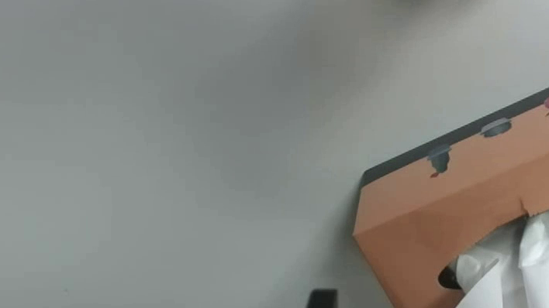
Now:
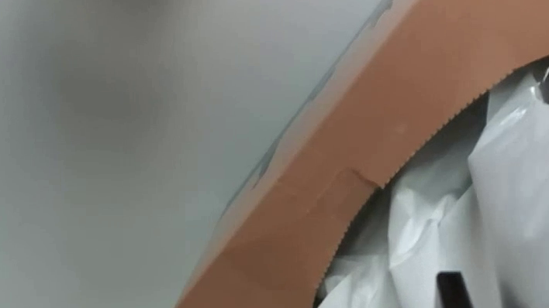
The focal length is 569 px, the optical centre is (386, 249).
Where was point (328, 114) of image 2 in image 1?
[526, 162]
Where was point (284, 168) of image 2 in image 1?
[481, 180]
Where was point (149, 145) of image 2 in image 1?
[339, 107]
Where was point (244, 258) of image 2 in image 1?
[424, 221]
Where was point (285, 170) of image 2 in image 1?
[482, 181]
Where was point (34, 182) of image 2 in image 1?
[243, 94]
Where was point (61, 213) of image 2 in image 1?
[248, 124]
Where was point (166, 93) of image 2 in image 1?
[373, 79]
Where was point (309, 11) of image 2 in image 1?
[497, 73]
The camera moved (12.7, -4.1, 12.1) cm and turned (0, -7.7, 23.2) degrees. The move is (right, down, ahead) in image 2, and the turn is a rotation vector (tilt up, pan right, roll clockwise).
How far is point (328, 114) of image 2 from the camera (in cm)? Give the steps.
Match in image 1: (526, 162)
Lens distortion: small
Without the rotation = (526, 162) rotated by (0, 7.7, -23.2) degrees = (560, 93)
Shift in x = 560 − 328 = 232 px
Pixels from centre = 560 − 386 = 174 px
Depth = (focal length × move right − pixels from centre × move ahead) ÷ shift = (569 × 12.7 − 174 × 12.1) ÷ 232 = (7226.3 − 2105.4) ÷ 232 = 5120.9 ÷ 232 = 22.1 cm
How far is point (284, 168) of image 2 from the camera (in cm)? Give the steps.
Match in image 1: (481, 180)
Lens distortion: small
Without the rotation = (481, 180) rotated by (0, 7.7, -23.2) degrees = (523, 130)
Shift in x = 523 − 284 = 239 px
Pixels from centre = 523 − 386 = 137 px
Depth = (focal length × move right − pixels from centre × move ahead) ÷ shift = (569 × 12.7 − 137 × 12.1) ÷ 239 = (7226.3 − 1657.7) ÷ 239 = 5568.6 ÷ 239 = 23.3 cm
